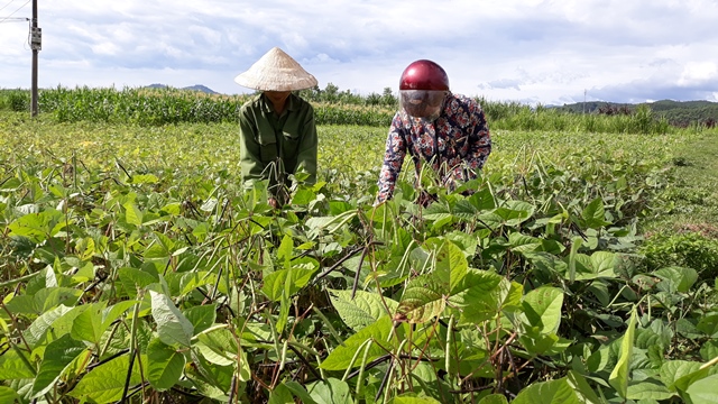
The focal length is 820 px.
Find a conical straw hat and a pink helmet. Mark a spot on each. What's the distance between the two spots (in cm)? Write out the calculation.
Conical straw hat: at (276, 73), depth: about 440.3 cm
Pink helmet: at (424, 76), depth: about 396.6 cm
Difference across the image: about 76.6 cm
Depth difference = 440.3 - 396.6 = 43.7 cm
Distance = sqrt(difference across the image^2 + depth difference^2) = sqrt(76.6^2 + 43.7^2) = 88.2 cm
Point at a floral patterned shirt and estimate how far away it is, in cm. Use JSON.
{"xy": [438, 144], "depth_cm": 436.1}
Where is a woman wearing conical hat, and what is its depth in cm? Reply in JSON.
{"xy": [277, 125], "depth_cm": 469.9}
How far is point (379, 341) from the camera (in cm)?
199.5
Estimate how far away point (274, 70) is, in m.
4.42
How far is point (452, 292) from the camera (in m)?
1.98
